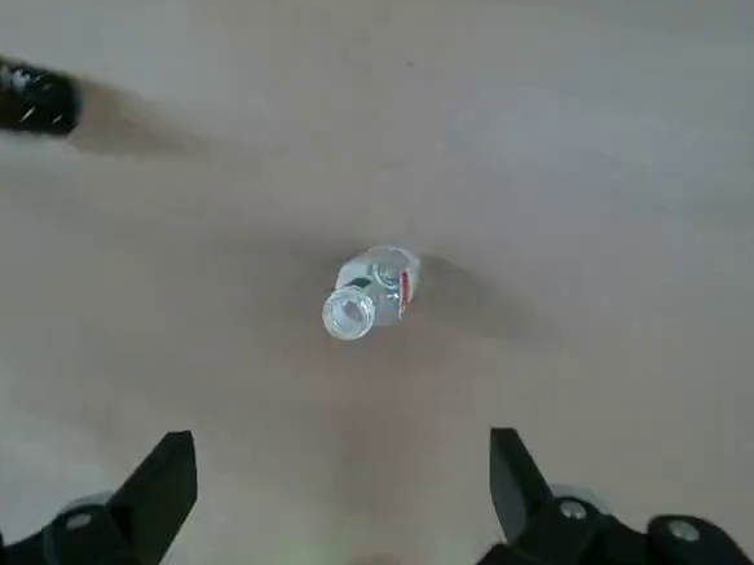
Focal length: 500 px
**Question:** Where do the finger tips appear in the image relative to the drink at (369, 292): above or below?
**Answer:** Below.

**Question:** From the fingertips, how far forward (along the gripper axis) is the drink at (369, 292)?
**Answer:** Around 10.1 in.

